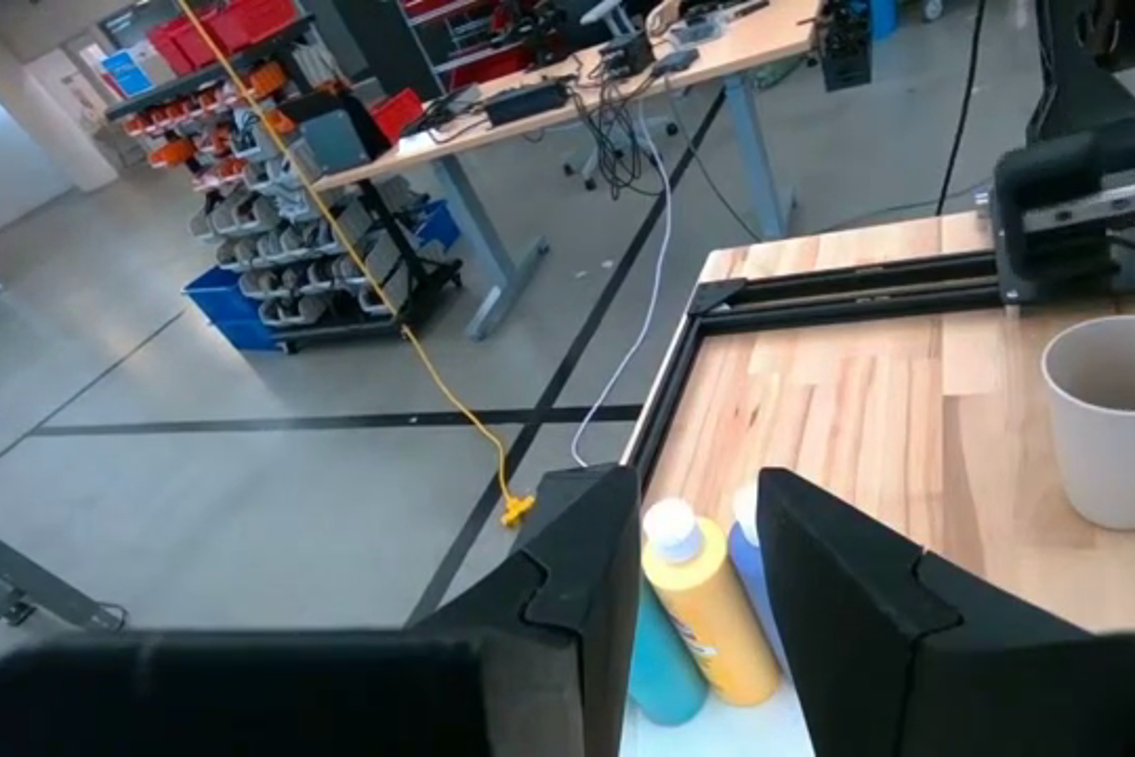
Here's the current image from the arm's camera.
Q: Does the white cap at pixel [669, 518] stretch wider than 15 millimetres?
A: yep
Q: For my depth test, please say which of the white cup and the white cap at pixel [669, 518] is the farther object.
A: The white cup, by depth.
